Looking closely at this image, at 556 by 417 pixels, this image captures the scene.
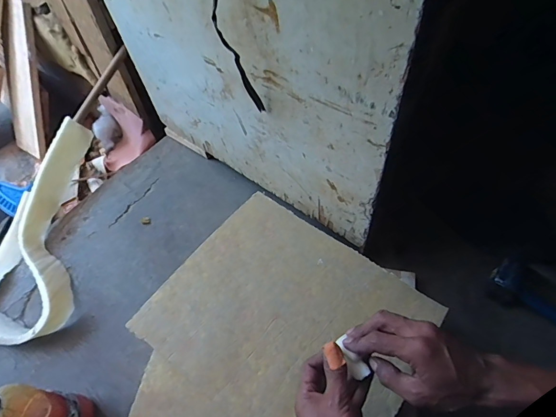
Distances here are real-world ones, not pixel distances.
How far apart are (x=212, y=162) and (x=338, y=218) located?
35.8 centimetres

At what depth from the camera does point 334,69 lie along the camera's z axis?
1.415 feet

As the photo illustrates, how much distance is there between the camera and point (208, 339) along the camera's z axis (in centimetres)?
54.3

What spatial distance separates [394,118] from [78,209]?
0.733 m

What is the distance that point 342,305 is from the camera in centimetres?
56.5

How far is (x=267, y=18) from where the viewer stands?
0.447 m

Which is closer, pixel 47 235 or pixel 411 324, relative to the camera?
pixel 411 324

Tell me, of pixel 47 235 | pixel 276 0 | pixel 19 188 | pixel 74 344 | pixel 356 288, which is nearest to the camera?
pixel 276 0

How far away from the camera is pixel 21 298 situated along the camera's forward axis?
0.727 meters

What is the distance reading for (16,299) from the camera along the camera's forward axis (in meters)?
0.725

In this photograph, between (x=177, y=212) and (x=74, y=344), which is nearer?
(x=74, y=344)

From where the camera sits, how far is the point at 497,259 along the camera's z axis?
2.262 ft

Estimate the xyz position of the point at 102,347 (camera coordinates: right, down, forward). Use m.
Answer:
(-0.313, 0.250, 0.672)

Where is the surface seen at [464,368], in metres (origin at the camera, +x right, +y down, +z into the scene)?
(0.187, 0.160, 0.352)

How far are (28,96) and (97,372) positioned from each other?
2.482ft

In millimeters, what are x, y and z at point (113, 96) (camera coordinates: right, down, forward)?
(-430, -294, 984)

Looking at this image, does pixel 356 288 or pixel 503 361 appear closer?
pixel 503 361

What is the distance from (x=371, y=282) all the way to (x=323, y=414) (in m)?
0.261

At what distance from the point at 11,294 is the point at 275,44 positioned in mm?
684

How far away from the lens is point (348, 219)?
0.652m

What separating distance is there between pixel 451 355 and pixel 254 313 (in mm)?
297

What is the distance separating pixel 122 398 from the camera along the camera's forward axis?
0.633 m

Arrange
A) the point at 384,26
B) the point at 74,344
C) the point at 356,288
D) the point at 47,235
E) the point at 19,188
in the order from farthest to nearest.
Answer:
the point at 19,188, the point at 47,235, the point at 74,344, the point at 356,288, the point at 384,26
